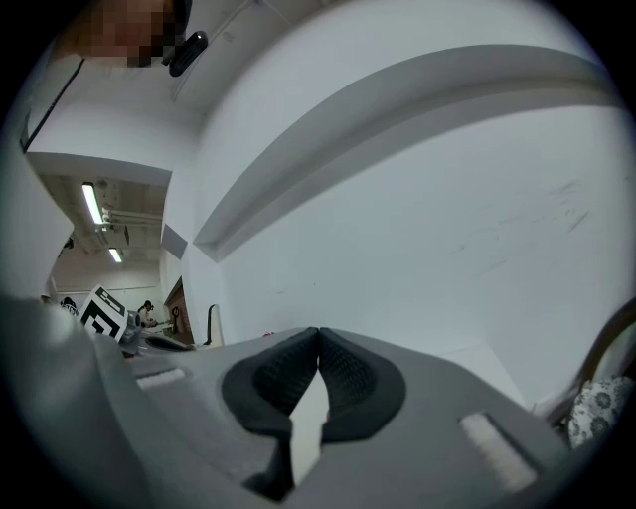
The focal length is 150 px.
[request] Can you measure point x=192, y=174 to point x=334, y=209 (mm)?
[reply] roughly 1296 mm
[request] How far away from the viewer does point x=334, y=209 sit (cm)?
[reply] roughly 46.8 cm
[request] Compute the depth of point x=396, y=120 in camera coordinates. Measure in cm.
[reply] roughly 35.2 cm
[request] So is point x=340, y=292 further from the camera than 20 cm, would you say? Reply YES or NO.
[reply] YES
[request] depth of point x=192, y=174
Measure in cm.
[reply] roughly 93.3 cm
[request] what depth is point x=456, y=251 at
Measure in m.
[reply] roughly 0.289 m
